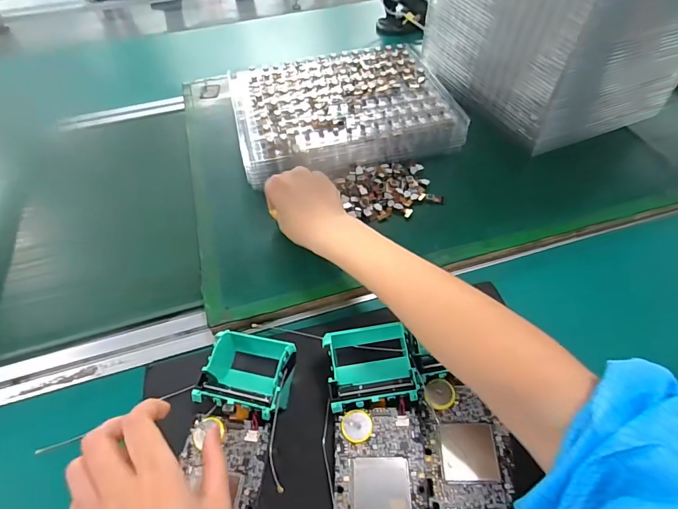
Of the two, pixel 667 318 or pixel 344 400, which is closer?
pixel 344 400

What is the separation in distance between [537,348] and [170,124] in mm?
757

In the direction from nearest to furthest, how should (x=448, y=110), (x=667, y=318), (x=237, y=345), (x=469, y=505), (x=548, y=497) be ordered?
(x=548, y=497), (x=469, y=505), (x=237, y=345), (x=448, y=110), (x=667, y=318)

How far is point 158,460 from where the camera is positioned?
0.733 ft

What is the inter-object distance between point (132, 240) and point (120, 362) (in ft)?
1.54

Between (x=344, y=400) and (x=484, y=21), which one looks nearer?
(x=344, y=400)

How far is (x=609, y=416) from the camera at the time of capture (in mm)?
199

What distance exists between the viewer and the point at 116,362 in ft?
1.26

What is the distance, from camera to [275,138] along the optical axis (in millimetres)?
486

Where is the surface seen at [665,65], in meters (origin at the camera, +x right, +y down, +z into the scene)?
(0.438, -0.253, 0.543)

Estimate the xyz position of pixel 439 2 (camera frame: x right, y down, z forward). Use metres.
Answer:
(0.151, -0.378, 0.607)

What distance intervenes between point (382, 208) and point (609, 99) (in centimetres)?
42.4

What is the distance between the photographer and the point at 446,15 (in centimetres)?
60.7

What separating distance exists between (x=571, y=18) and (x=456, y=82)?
209 millimetres

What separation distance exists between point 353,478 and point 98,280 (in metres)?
0.66

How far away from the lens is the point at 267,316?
0.40 meters

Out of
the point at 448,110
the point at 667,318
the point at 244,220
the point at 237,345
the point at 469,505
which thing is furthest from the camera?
the point at 667,318

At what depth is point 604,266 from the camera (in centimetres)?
79.4

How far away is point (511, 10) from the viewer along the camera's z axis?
1.660 ft

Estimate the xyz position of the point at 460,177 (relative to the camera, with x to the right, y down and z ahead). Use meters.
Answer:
(0.158, -0.099, 0.524)

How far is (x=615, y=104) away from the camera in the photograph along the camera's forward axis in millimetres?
610

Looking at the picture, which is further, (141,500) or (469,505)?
(469,505)

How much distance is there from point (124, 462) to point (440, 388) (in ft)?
0.77
